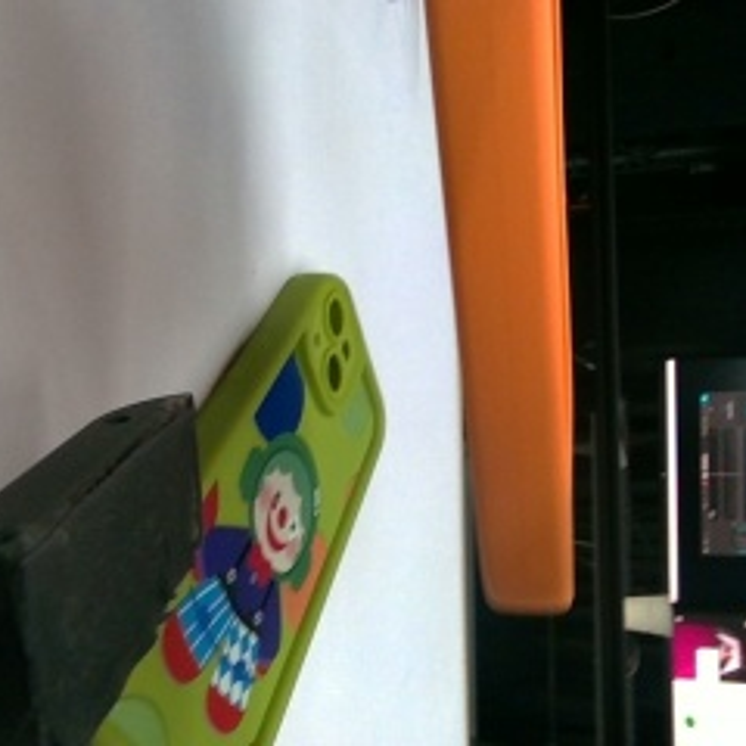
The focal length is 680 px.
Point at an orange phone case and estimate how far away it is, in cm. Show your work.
Location: (495, 38)
Edge pixels: (458, 308), (567, 302)
Size in pixels = √((567 - 458)² + (308 - 302)²) = 109 px
Physical size ≈ 1.1 cm
Distance = focal length × physical size / size in pixels = 680 × 1.1 / 109 = 6.9 cm
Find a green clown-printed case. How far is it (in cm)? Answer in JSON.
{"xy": [290, 418], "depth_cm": 19.1}
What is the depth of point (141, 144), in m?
0.150
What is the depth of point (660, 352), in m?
1.485
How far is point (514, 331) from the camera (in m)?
0.072
